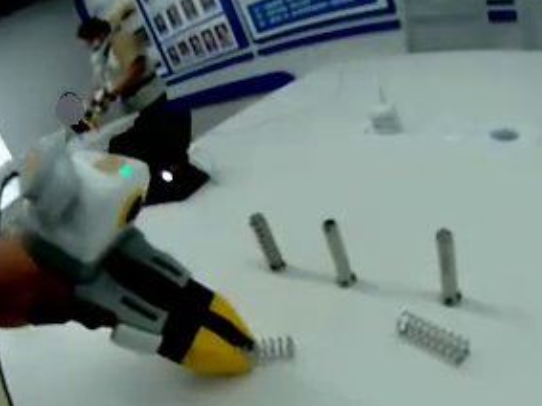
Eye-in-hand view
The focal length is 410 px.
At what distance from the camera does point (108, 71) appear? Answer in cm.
229.7 centimetres

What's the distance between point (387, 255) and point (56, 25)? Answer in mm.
4971 millimetres

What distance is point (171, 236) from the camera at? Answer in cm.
52.5 centimetres

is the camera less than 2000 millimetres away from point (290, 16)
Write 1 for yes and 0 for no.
0

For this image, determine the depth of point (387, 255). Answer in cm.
32.8 centimetres

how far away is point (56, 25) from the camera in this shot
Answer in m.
3.934 metres

